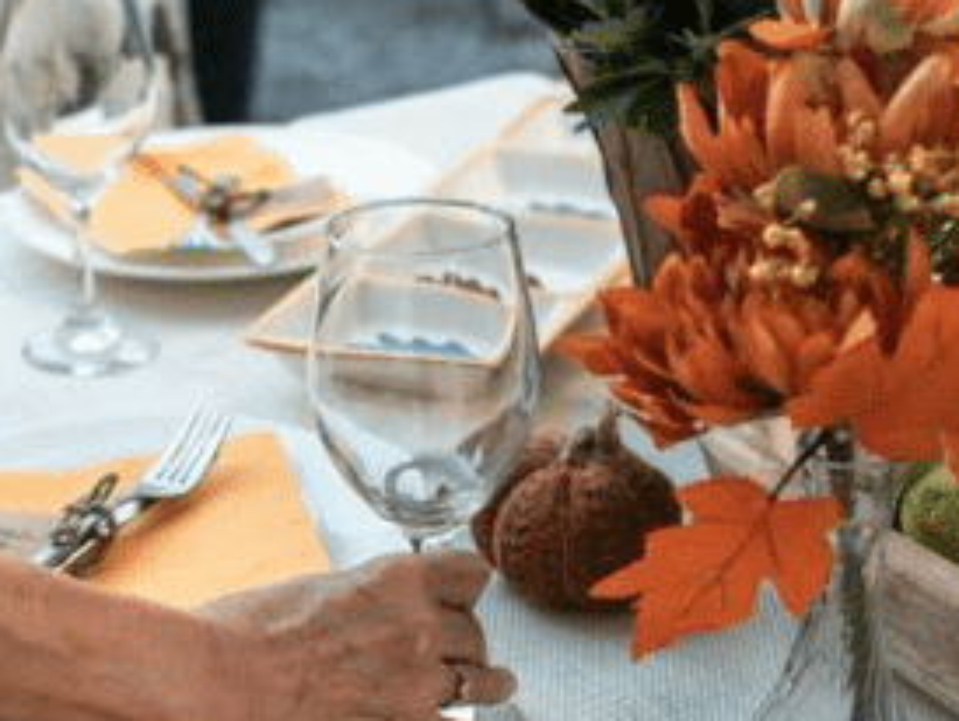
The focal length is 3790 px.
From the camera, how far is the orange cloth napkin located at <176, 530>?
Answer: 1.56 meters
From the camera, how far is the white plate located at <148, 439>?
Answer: 1.64 meters
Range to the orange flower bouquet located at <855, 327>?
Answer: 1.19 meters
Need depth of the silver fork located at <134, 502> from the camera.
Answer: 1.57 meters
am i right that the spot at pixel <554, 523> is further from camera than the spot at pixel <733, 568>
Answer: yes
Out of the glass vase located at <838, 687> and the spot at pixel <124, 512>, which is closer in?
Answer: the glass vase located at <838, 687>
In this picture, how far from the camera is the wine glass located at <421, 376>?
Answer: 1.38 meters
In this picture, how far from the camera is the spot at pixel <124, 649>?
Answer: 1.37 meters
